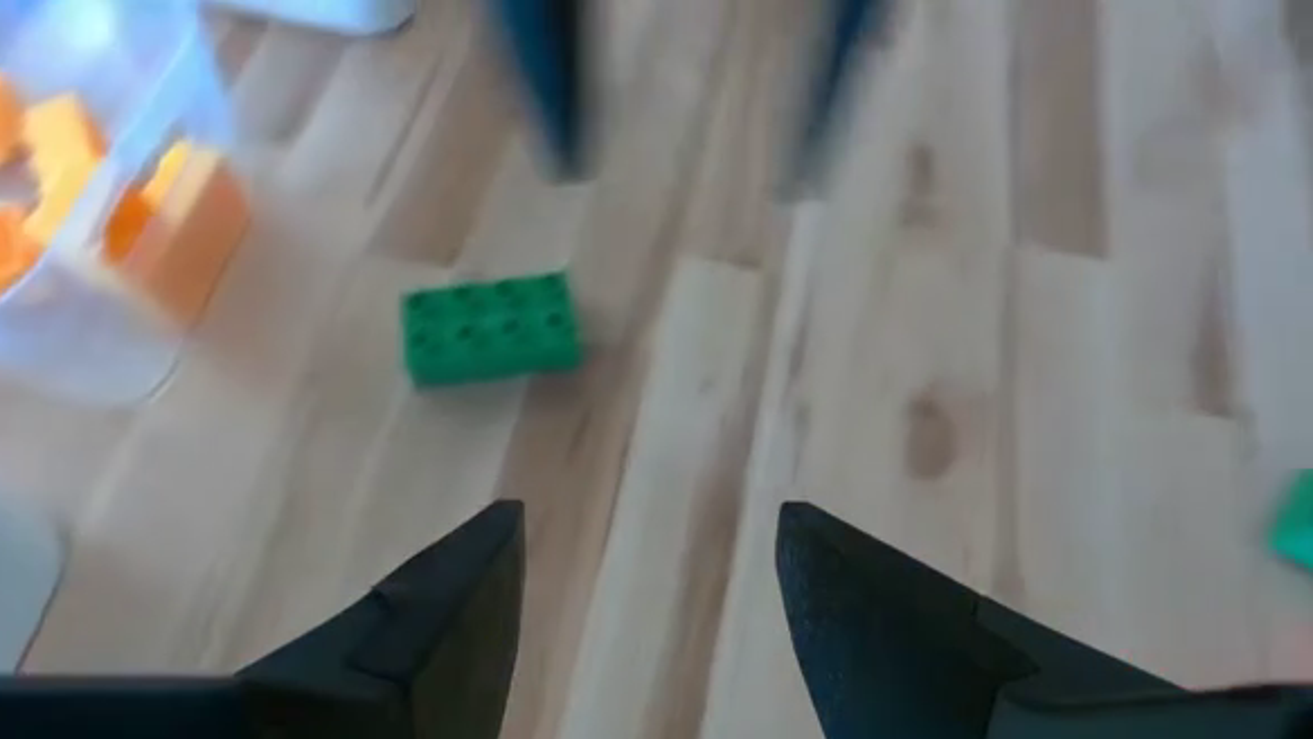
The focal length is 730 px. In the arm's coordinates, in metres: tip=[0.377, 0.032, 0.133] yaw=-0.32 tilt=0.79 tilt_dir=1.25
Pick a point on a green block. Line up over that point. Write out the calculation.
Green block: pixel (492, 327)
Going straight down, the gripper lands at: (631, 661)
Gap right in the image ≈ -0.049 m
Gap up in the image ≈ 0.114 m
Image right, in the arm's axes = (cos(yaw), sin(yaw)) = (cos(-0.32), sin(-0.32)) = (0.949, -0.315)
Image up, in the arm's axes = (-sin(yaw), cos(yaw)) = (0.315, 0.949)
Move = gap right * image right + gap up * image up = -0.049 * (0.949, -0.315) + 0.114 * (0.315, 0.949) = (-0.011, 0.124) m
New position = tip + move = (0.377, 0.032) + (-0.011, 0.124) = (0.366, 0.156) m
Length of the move = sqrt((-0.011)^2 + 0.124^2) = 0.124 m
Lined up already (within 0.02 m)? 0.124 >= 0.02, so no
